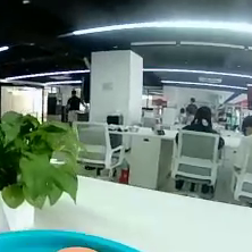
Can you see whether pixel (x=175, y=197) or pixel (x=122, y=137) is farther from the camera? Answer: pixel (x=122, y=137)
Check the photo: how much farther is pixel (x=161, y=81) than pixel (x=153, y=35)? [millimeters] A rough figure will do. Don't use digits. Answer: one thousand two hundred forty-six millimetres
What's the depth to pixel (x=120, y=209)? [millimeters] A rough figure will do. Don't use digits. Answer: seven hundred thirty-seven millimetres
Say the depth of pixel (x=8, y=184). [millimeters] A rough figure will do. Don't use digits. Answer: four hundred thirty-two millimetres
